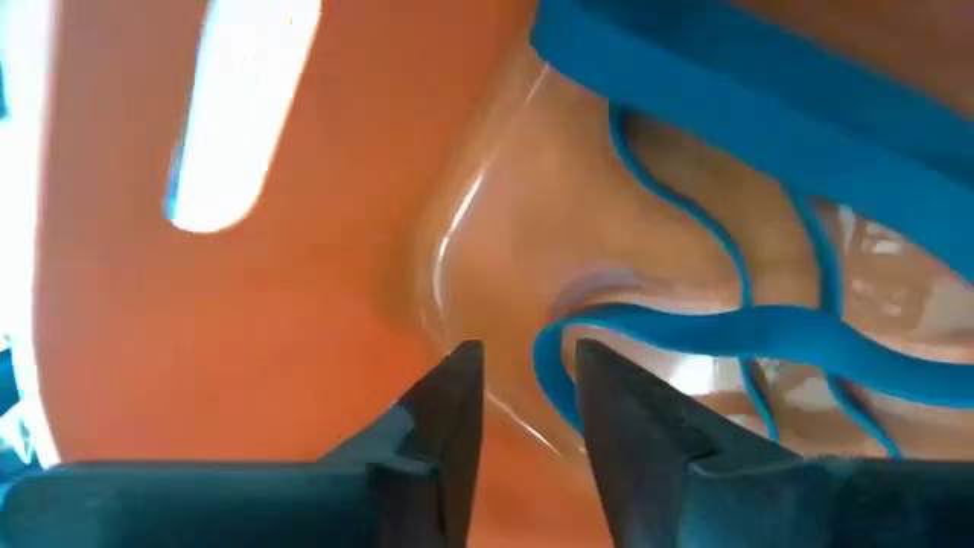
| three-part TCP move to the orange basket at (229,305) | 0.08 m left, 0.00 m up, 0.02 m forward. |
